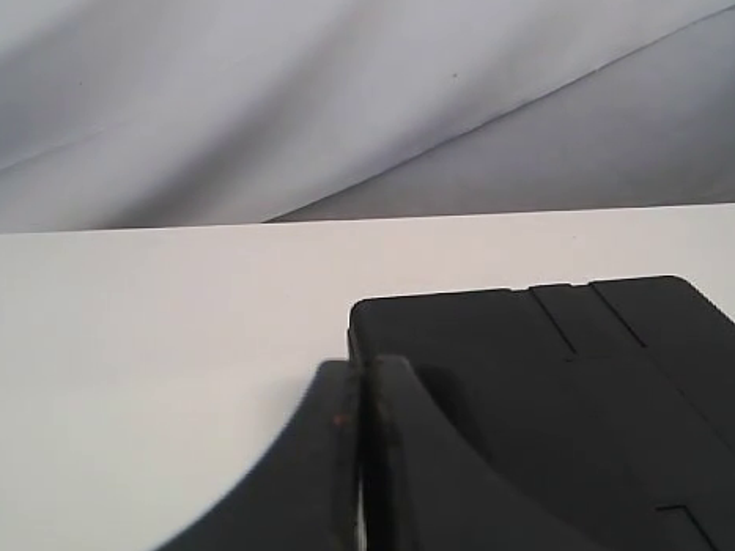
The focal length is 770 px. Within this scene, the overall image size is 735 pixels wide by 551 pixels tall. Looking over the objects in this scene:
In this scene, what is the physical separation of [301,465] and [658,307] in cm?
40.6

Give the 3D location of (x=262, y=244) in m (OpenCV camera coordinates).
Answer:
(-0.090, -0.026, 0.661)

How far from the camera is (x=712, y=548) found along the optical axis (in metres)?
0.297

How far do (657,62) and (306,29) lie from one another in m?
0.417

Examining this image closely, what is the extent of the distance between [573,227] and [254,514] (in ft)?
2.085

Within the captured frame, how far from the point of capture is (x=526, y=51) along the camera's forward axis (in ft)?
2.908

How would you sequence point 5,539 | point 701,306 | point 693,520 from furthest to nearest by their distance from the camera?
point 701,306 → point 5,539 → point 693,520

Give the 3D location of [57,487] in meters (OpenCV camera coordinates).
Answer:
(-0.162, 0.110, 0.412)

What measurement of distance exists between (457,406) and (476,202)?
64.2cm

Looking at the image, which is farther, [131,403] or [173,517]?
[131,403]

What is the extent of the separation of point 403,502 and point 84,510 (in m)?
0.364

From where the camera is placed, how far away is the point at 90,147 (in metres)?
0.871

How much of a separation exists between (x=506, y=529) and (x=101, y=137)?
873mm

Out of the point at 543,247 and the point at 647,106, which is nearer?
the point at 543,247

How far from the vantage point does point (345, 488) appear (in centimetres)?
8.1

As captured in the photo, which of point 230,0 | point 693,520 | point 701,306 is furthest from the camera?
point 230,0

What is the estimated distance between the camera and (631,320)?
0.439 meters

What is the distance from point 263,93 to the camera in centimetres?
86.6

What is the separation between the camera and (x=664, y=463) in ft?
1.102

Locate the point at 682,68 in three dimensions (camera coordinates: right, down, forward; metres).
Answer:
(0.374, -0.247, 0.923)

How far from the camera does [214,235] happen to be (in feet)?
2.243

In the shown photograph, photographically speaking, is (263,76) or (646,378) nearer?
(646,378)

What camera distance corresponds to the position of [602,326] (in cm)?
43.5
